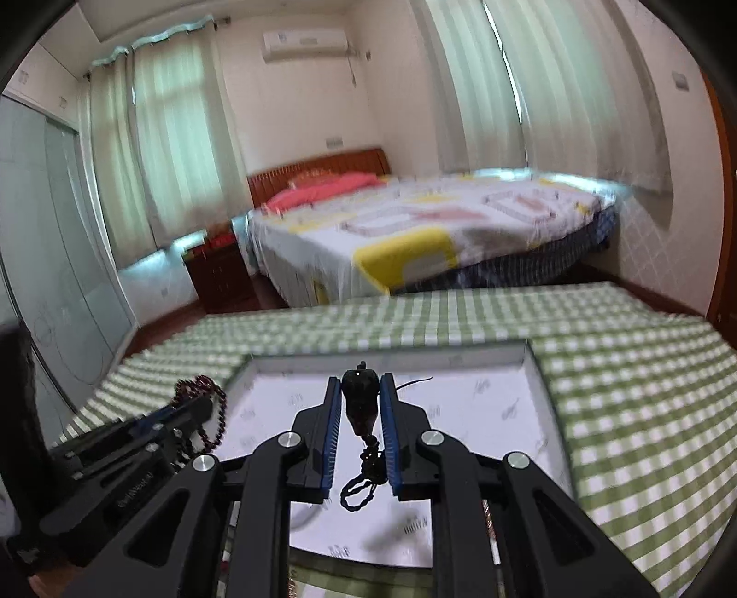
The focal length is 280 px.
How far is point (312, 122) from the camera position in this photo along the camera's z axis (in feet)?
7.299

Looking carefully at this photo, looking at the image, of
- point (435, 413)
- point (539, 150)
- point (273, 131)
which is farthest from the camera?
point (273, 131)

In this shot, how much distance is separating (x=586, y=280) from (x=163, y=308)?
3.240 meters

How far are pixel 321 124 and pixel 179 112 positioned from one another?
1377mm

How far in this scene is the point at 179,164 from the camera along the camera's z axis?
1.777 meters

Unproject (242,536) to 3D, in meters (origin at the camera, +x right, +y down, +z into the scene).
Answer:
(-0.024, 0.045, 0.041)

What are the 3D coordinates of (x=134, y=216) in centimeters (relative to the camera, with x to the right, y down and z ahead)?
(-184.4, -81.9, 166.5)

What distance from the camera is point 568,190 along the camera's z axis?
94.3 cm

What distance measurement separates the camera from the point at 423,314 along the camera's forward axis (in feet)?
1.433

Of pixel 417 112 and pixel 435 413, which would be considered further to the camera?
pixel 417 112

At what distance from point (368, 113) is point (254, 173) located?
136.0 centimetres

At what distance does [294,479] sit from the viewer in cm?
6.5

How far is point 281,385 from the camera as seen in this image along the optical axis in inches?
13.00

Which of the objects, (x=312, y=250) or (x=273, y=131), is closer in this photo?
(x=312, y=250)

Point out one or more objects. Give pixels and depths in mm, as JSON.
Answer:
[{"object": "black pendant", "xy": [359, 400], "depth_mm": 116}]

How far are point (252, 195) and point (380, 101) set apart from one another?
5.157 feet

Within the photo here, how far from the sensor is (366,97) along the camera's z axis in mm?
2303

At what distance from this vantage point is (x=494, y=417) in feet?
0.726
